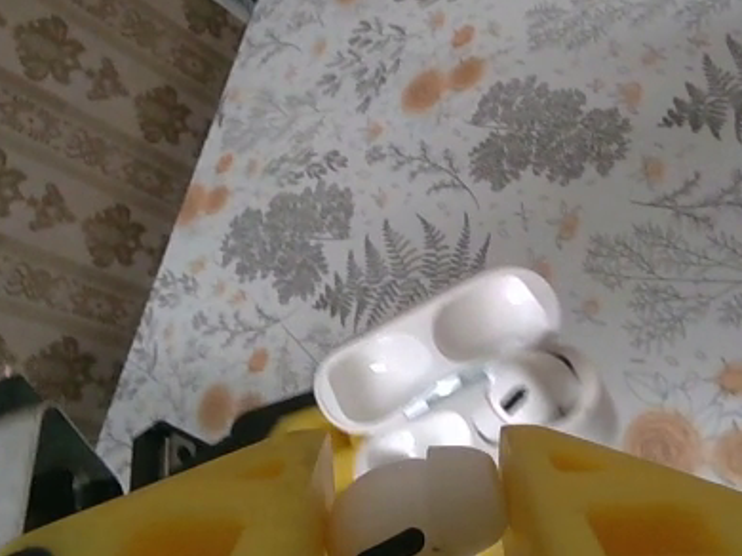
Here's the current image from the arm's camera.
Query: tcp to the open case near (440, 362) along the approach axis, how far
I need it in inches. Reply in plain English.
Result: It's 2.6 in.
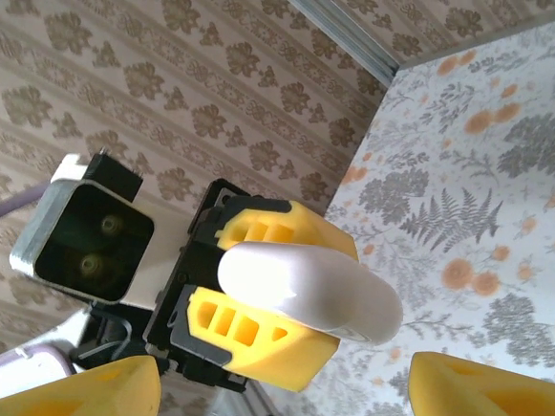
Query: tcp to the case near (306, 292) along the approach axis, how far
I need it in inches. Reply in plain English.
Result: It's 0.4 in.
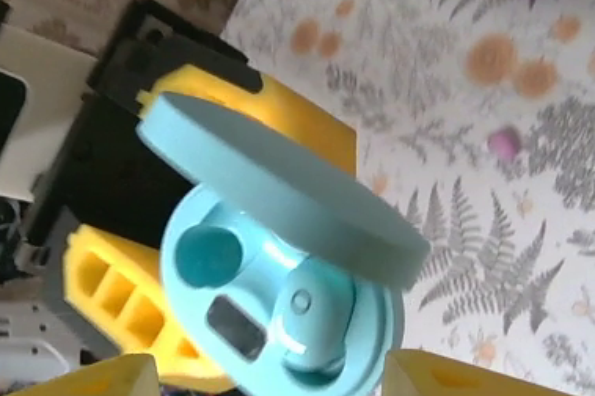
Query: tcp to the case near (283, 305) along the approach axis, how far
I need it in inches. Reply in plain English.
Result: It's 1.0 in.
